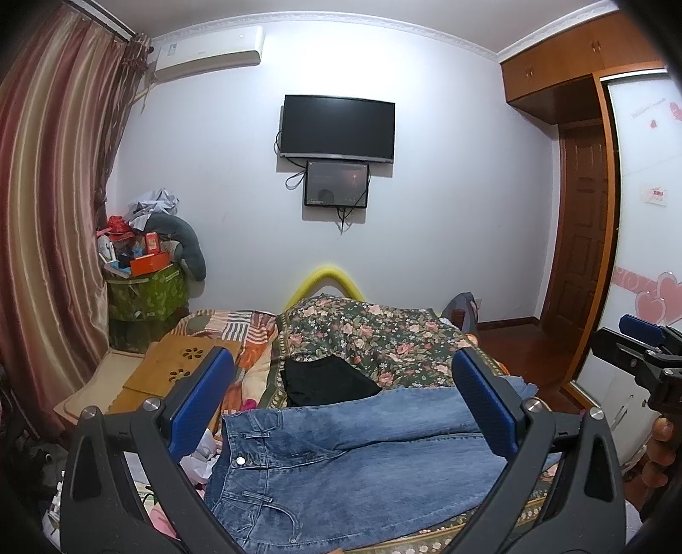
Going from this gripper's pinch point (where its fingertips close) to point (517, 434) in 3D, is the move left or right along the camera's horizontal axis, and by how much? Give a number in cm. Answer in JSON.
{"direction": "right", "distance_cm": 5.9}

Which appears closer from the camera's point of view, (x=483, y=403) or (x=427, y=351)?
(x=483, y=403)

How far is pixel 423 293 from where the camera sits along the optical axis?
76.23 inches

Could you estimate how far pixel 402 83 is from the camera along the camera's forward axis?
1.480 m

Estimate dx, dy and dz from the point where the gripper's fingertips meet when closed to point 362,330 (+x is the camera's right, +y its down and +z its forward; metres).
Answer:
(0.072, 0.163, 0.790)

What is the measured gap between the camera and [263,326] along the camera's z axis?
1.142 metres

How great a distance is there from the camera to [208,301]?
5.719ft

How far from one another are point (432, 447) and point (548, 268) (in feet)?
8.179

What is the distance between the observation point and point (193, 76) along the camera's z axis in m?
1.277

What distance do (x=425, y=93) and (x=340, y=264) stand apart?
1429 mm

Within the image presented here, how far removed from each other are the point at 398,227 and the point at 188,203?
1.482 m

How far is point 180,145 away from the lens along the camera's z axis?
142.0cm

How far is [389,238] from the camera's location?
5.861 ft

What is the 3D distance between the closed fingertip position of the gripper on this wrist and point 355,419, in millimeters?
428

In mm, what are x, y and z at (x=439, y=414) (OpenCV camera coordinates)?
(215, 307, 492)

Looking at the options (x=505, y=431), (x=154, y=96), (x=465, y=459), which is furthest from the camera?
(x=154, y=96)

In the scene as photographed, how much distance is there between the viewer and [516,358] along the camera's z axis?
1644 mm

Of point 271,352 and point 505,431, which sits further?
point 271,352

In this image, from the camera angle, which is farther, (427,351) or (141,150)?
(141,150)

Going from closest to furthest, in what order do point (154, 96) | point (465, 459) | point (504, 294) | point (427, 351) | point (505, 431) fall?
point (505, 431) → point (465, 459) → point (427, 351) → point (154, 96) → point (504, 294)

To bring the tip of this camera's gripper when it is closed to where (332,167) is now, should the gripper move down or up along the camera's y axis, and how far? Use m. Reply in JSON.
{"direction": "up", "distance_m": 0.703}

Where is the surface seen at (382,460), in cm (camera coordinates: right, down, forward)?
(6.8, 31.6, 36.3)

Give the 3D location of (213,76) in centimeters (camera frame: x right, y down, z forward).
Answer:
(-92.9, -143.3, 130.7)

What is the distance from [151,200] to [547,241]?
335.5cm

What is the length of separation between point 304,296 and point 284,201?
25.97 inches

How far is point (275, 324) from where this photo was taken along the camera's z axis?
1054mm

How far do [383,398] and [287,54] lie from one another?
6.736ft
